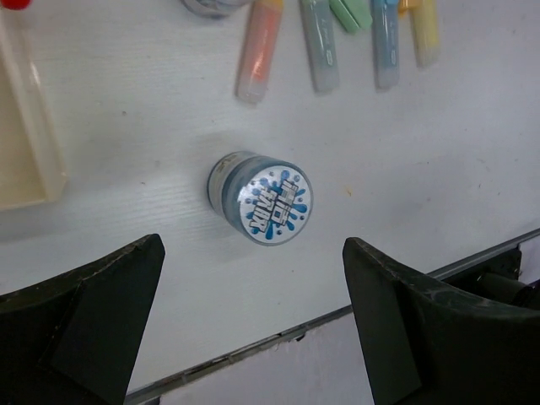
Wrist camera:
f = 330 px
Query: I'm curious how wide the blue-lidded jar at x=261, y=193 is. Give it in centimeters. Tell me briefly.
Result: I'd put it at 5.9 cm.
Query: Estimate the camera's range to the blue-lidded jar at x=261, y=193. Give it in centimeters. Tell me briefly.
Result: Estimated at 23.4 cm.
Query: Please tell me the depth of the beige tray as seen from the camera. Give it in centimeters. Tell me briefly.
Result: Around 17.3 cm.
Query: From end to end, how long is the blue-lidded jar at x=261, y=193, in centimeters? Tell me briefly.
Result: My estimate is 8.8 cm.
